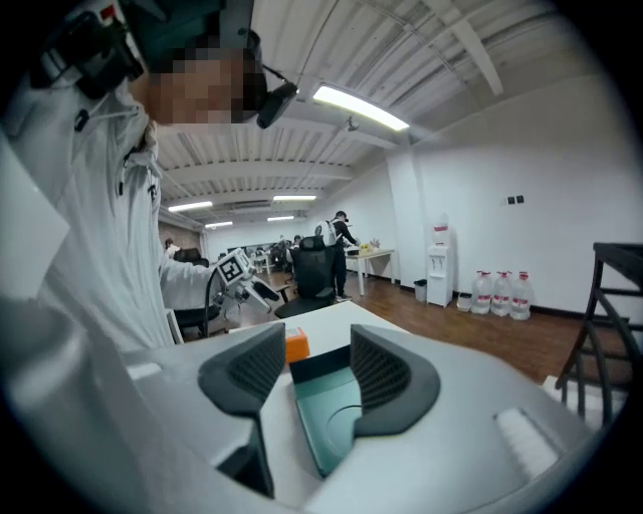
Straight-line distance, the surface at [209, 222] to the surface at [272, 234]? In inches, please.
Roughly 83.0 inches.
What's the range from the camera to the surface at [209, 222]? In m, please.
It's about 4.138 metres away.
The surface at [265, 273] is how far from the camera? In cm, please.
I'd say 431.7 centimetres.
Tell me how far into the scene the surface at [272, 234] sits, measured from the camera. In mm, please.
Roughly 4781 millimetres.
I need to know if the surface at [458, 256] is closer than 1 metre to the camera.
no
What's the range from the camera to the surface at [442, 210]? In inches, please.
Estimated at 69.6 inches.
